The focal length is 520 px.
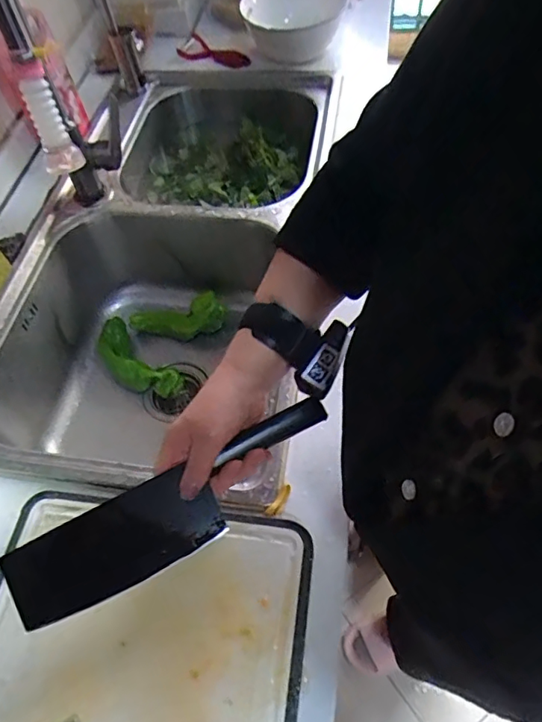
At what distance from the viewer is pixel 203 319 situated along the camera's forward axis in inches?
35.30

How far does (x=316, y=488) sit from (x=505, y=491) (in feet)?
1.063

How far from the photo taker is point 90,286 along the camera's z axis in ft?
2.856

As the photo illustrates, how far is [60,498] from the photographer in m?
0.543

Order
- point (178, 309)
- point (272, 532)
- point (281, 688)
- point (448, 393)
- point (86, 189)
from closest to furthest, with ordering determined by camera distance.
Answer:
point (448, 393) → point (281, 688) → point (272, 532) → point (86, 189) → point (178, 309)

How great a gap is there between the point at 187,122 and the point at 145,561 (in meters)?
0.833

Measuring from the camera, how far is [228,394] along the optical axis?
0.460 metres

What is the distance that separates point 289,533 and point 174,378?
413mm

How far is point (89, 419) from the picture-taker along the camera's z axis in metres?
0.848

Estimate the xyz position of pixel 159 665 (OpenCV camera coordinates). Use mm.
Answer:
(-96, 263, 451)

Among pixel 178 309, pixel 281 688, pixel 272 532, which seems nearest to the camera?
pixel 281 688

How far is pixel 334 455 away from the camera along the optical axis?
560mm

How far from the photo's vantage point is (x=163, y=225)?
84.4 cm

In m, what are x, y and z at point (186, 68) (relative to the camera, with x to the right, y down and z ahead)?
(-0.164, -0.565, 1.012)

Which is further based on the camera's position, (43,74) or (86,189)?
(86,189)

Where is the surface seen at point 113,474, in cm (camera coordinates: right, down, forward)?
(-17.2, 12.5, 57.5)

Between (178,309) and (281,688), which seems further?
(178,309)

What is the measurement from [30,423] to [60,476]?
22.3cm

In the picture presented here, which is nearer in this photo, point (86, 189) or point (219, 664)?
point (219, 664)

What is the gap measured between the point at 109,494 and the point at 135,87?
79.8cm

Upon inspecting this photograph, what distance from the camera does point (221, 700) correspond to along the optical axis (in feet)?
1.427

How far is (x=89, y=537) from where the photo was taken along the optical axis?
445 millimetres

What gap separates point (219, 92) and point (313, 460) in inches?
30.62
